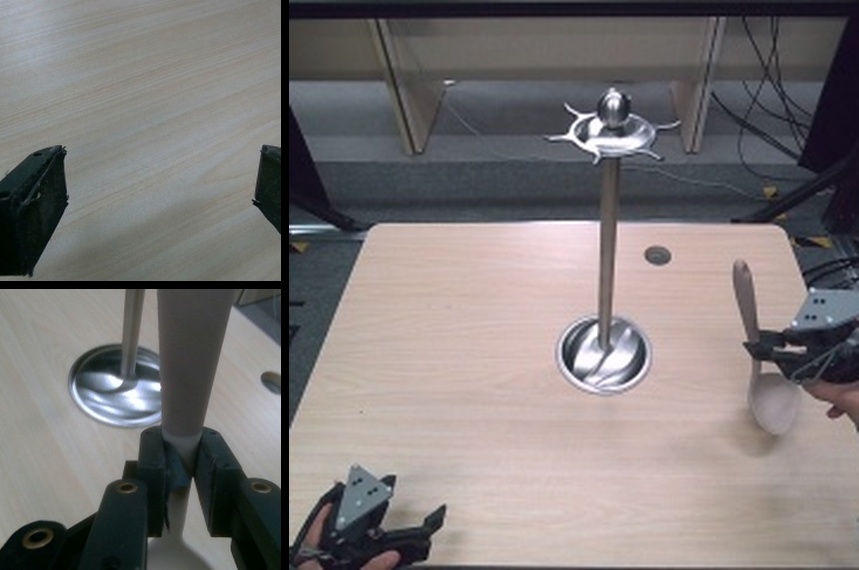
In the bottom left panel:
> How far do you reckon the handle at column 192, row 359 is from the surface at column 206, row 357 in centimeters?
0.4 cm
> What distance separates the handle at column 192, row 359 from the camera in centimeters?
6.4 cm
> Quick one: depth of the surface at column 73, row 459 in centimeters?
27.2 cm
